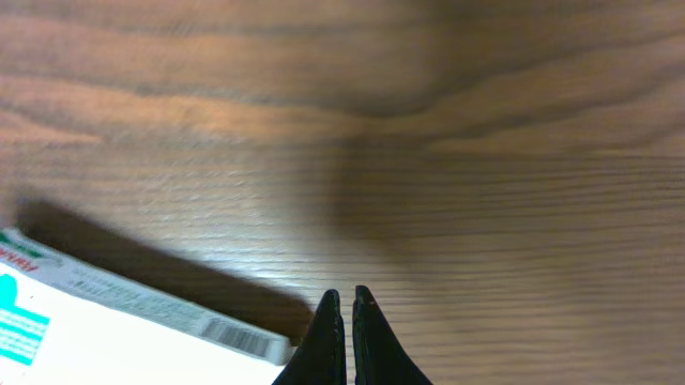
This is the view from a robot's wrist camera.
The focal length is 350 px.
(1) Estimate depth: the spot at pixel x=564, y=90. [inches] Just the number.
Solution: 6.4
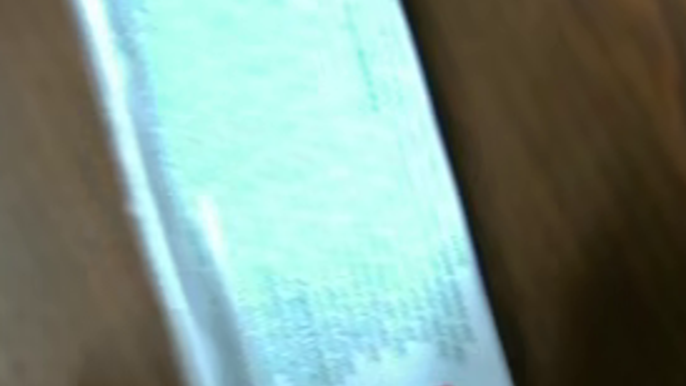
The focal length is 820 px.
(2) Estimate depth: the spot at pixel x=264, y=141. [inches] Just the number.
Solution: 4.8
